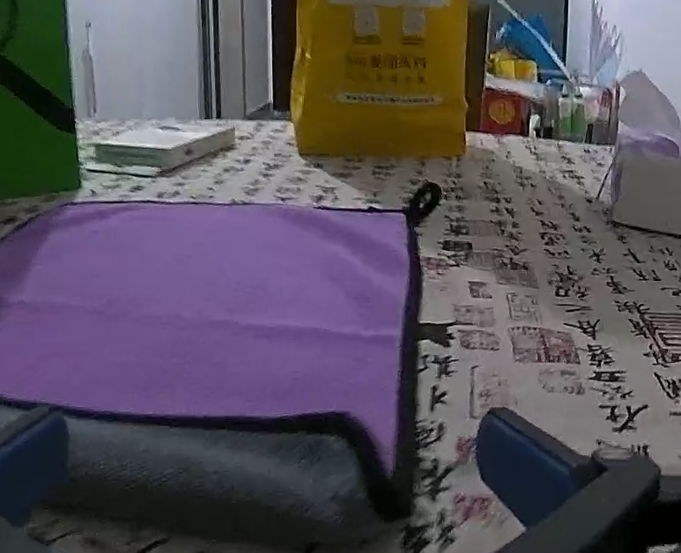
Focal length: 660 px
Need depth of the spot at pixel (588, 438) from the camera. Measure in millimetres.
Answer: 245
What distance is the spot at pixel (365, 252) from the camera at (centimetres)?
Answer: 40.7
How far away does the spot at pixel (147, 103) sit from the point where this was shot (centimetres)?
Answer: 297.9
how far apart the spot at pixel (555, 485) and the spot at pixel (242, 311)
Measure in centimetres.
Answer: 24.7
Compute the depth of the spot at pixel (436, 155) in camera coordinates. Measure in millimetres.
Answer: 673
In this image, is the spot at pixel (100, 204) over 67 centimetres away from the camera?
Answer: no
